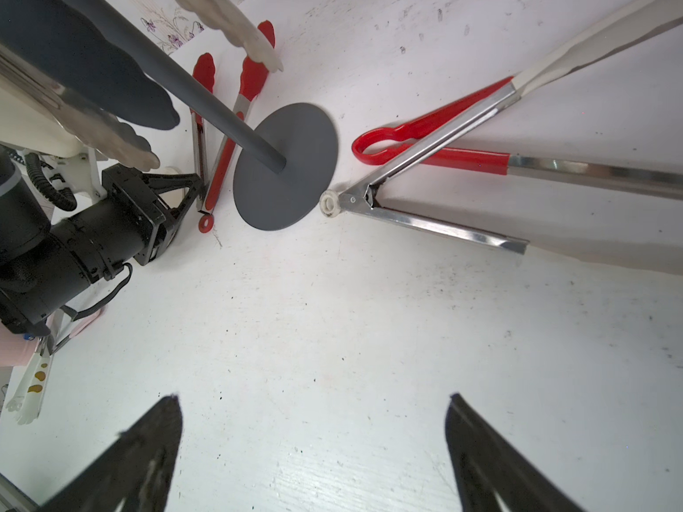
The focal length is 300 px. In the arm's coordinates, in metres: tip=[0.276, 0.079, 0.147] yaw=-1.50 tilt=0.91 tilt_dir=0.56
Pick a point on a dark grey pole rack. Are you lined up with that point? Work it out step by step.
Dark grey pole rack: at (202, 103)
Going straight down, the gripper lands at: (413, 378)
Error right in the image ~ -0.120 m
Error up in the image ~ 0.192 m
Image right, in the arm's axes = (cos(yaw), sin(yaw)) = (cos(-1.50), sin(-1.50)) = (0.071, -0.997)
Image up, in the arm's axes = (-sin(yaw), cos(yaw)) = (0.997, 0.071)
Move = error right * image right + error up * image up = -0.120 * (0.071, -0.997) + 0.192 * (0.997, 0.071) = (0.183, 0.133) m
New position = tip + move = (0.276, 0.079) + (0.183, 0.133) = (0.459, 0.212) m
Distance to move = sqrt(0.183**2 + 0.133**2) = 0.226 m
Lined up (within 0.02 m)? 0.226 >= 0.02, so no
